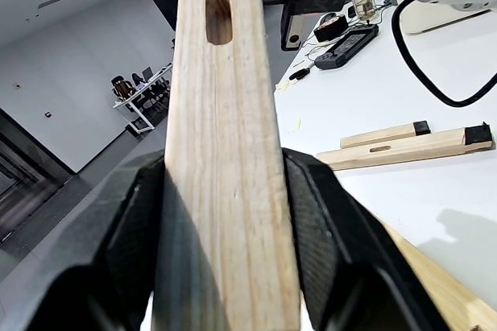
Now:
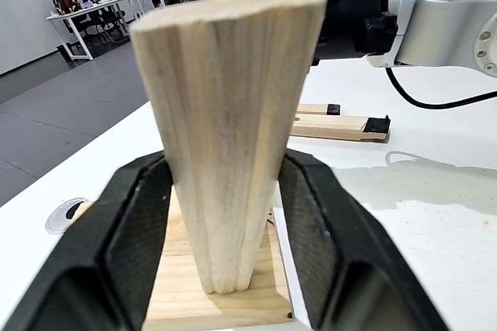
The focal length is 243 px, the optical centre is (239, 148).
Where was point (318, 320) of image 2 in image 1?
on the gripper
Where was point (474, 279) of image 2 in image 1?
out of view
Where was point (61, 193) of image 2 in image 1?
hidden
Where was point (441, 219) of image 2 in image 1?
out of view
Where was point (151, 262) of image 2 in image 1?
on the gripper
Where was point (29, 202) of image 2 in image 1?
hidden
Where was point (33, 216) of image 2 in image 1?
hidden
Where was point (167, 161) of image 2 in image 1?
on the gripper
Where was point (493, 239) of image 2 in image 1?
out of view
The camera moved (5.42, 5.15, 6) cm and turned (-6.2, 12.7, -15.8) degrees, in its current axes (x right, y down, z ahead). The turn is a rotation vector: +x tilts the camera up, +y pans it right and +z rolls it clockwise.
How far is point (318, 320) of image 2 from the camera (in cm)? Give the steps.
Match in image 1: it moves with the camera, so can't triangulate
Depth by eye ≈ 6.3 cm
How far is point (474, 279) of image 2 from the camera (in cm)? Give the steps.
Match in image 1: out of view, so can't triangulate
Depth by eye ≈ 18.6 cm
